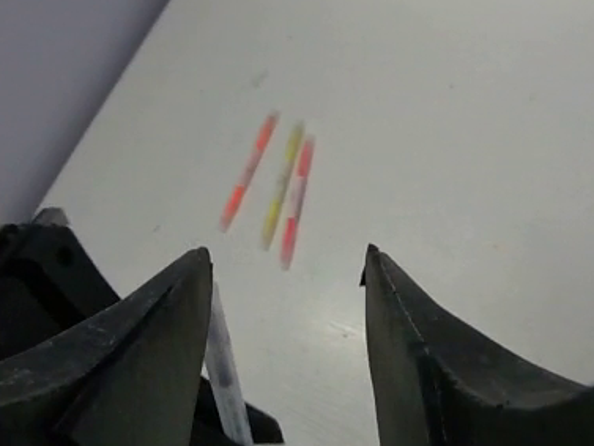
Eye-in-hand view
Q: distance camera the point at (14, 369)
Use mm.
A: Around 80 millimetres.
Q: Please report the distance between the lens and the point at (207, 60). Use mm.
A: Around 809 millimetres.
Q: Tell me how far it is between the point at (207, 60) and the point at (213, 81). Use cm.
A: Around 4.2 centimetres.
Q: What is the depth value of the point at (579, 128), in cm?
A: Around 53.4 centimetres.
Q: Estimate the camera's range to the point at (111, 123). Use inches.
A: Around 33.3 inches.
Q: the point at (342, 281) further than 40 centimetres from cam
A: Yep.
